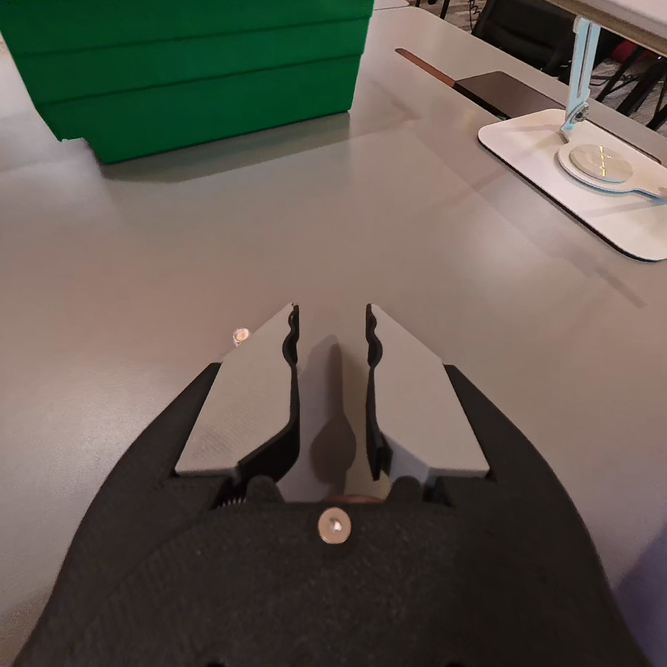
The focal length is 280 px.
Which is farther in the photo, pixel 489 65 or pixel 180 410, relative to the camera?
pixel 489 65

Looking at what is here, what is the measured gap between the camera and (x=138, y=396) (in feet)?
0.527

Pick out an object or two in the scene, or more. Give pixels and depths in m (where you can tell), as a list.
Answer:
- dark flat panel [505,90]: 0.389 m
- bolt [241,335]
- grey table [361,234]: 0.236 m
- green bin [187,72]: 0.225 m

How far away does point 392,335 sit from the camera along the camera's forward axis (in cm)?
10.8

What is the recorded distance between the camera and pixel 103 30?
0.610 feet

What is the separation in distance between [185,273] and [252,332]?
71 mm

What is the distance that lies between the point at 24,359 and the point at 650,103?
340.9 cm

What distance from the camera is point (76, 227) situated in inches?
8.53

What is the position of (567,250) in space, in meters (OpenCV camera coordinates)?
(0.205, -0.072, 0.245)

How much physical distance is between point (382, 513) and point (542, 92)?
0.584 metres

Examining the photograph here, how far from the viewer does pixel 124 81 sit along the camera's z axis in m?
0.211

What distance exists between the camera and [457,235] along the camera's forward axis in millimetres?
244

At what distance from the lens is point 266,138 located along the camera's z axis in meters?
0.293

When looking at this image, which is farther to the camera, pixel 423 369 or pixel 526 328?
pixel 526 328

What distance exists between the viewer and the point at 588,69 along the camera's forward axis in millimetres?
278

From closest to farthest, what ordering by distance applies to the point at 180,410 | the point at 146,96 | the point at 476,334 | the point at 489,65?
the point at 180,410
the point at 476,334
the point at 146,96
the point at 489,65

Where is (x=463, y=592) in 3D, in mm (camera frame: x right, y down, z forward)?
(20, 39, 42)

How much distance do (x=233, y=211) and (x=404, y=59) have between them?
39.6 centimetres
